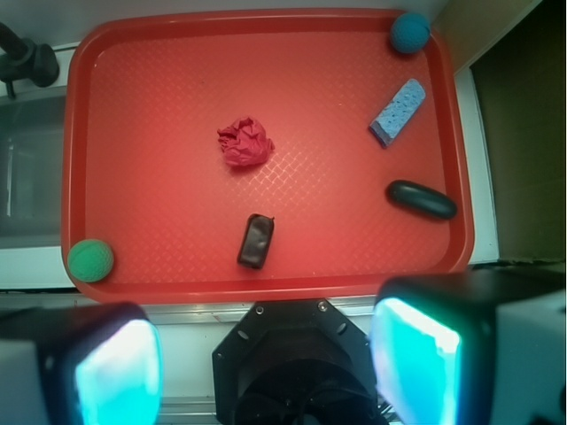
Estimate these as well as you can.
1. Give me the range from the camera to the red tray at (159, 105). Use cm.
30.3 centimetres
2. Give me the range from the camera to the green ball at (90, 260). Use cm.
26.0 centimetres
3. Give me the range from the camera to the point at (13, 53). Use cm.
26.5 centimetres
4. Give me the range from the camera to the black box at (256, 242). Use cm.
25.0 centimetres
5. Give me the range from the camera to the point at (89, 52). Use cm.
29.9 centimetres
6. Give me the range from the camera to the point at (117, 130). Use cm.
30.0 centimetres
